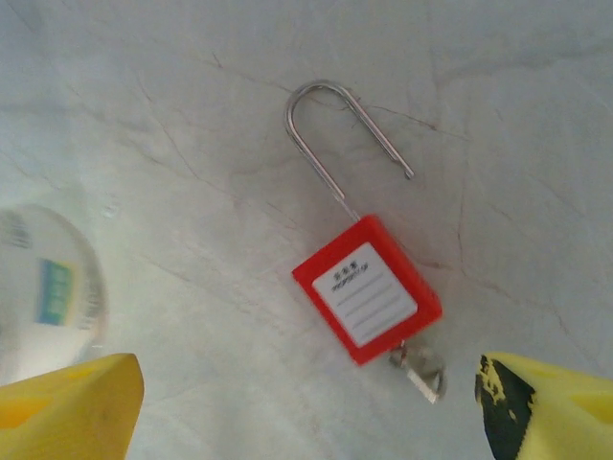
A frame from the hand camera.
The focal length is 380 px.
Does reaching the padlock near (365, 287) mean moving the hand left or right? Right, I think.
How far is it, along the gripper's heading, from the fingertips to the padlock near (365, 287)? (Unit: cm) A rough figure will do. Something like 5 centimeters.
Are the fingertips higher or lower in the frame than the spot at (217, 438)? The fingertips are higher in the frame.
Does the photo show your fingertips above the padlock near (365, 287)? No.
